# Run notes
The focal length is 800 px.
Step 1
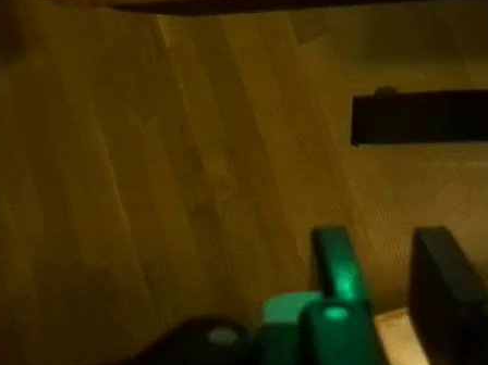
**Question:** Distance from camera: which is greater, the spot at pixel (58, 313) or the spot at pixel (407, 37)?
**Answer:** The spot at pixel (58, 313)

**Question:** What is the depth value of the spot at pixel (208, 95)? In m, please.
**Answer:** Approximately 1.40 m

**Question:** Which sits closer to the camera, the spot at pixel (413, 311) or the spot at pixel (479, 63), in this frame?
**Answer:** The spot at pixel (413, 311)

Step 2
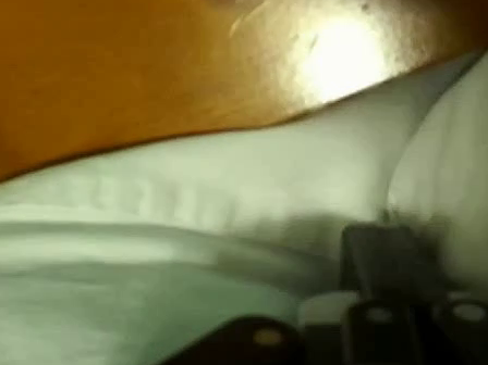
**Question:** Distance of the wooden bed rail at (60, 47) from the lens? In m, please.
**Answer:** Approximately 0.18 m

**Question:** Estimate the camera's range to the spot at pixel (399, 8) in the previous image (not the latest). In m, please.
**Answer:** Approximately 1.27 m

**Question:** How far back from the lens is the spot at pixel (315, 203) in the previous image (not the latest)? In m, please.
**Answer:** Approximately 1.29 m

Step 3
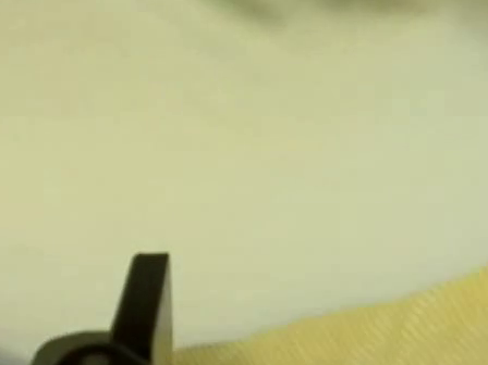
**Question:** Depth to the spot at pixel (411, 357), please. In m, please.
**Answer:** Approximately 0.70 m

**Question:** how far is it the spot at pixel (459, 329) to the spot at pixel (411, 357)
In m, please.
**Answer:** Approximately 0.06 m

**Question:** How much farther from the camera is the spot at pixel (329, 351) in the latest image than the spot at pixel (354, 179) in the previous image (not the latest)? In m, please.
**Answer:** 0.56 m

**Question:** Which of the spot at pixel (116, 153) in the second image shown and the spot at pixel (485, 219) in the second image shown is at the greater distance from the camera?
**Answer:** The spot at pixel (116, 153) in the second image shown

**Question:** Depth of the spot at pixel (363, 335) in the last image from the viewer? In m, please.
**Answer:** Approximately 0.70 m

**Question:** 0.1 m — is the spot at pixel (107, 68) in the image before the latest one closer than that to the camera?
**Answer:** No

